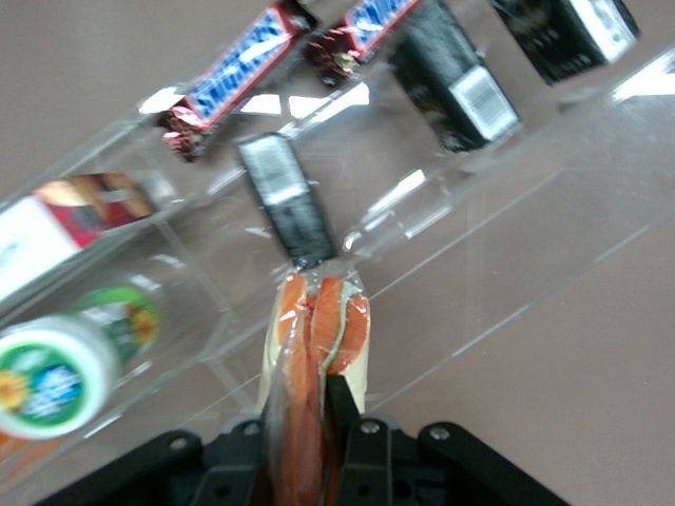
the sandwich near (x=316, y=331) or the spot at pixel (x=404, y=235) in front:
The sandwich near (x=316, y=331).
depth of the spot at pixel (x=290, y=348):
15.1 cm.
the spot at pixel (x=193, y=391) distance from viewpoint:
36.6 cm.
